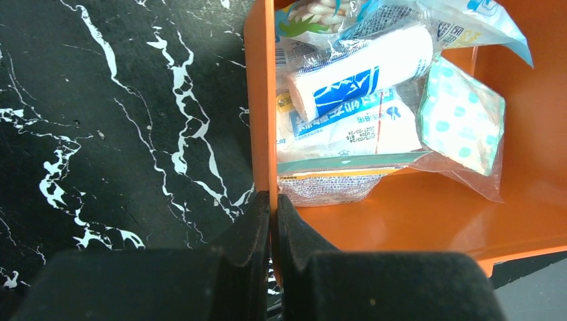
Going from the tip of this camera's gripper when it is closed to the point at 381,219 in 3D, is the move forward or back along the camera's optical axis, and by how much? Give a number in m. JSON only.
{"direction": "forward", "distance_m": 0.053}

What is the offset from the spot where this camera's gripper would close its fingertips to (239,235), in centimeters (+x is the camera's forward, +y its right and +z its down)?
(-6.2, -0.9, 0.4)

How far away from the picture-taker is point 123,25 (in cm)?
20.2

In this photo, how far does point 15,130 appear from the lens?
215 millimetres

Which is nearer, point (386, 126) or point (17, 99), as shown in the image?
point (386, 126)

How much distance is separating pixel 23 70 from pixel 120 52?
0.220 feet

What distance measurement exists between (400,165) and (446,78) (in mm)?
72

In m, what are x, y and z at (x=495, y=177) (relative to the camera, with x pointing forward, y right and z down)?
(0.216, 0.164, 0.011)

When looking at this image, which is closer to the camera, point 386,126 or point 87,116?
point 386,126

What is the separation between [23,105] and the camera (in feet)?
0.688

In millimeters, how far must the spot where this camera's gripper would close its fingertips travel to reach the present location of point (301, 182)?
26

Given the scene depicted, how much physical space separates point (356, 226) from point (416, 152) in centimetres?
6.3

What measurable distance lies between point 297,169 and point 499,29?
0.471 ft

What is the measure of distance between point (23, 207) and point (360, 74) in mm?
283

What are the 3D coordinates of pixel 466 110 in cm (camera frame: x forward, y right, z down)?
(19.4, 12.7, -3.6)

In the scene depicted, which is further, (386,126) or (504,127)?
(504,127)

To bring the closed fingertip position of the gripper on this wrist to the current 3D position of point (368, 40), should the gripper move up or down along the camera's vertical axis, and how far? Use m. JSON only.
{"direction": "up", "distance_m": 0.085}

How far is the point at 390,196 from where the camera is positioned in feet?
0.741

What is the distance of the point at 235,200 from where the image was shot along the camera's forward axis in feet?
0.887

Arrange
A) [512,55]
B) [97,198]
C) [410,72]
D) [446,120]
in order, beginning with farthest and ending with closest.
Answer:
1. [97,198]
2. [512,55]
3. [446,120]
4. [410,72]

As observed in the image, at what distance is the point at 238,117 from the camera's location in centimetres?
24.1

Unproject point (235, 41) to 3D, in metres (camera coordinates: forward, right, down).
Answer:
(0.219, -0.032, -0.092)

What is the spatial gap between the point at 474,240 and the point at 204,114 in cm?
21.1

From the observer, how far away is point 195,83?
225 mm

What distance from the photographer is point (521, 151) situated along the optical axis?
0.697ft

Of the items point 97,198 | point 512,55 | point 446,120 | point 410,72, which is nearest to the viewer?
point 410,72

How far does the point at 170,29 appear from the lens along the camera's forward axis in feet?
0.683
